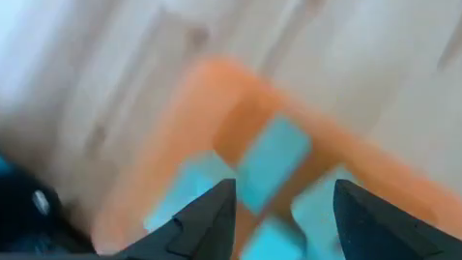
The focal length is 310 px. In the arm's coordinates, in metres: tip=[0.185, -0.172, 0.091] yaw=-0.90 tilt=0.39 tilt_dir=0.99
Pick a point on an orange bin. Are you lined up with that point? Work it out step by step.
Orange bin: at (225, 103)
Where the gripper would land: (297, 172)
Offset right in the image ≈ -0.052 m
Offset up in the image ≈ 0.049 m
Image right, in the arm's axes = (cos(yaw), sin(yaw)) = (cos(-0.90), sin(-0.90)) = (0.622, -0.783)
Image up, in the arm's axes = (-sin(yaw), cos(yaw)) = (0.783, 0.622)
Move = offset right × image right + offset up × image up = -0.052 × (0.622, -0.783) + 0.049 × (0.783, 0.622) = (0.006, 0.071) m
Target = tip + move = (0.185, -0.172) + (0.006, 0.071) = (0.191, -0.101) m
Distance to move = √(0.006² + 0.071²) = 0.071 m
Lined up (within 0.02 m)? 0.071 ≥ 0.02, so no
